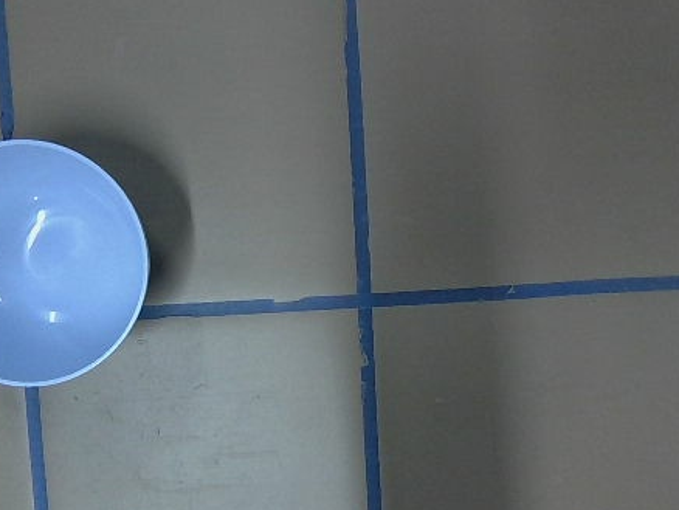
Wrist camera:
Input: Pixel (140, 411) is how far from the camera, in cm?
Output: I'd say 50.9 cm.
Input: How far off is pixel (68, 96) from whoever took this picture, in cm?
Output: 49.8 cm, roughly.
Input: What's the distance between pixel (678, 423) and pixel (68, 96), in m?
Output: approx 0.490 m
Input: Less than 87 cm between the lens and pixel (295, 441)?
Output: yep
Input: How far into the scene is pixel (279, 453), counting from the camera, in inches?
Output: I'd say 20.2 in.
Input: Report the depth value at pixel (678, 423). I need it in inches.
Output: Estimated at 20.6 in.
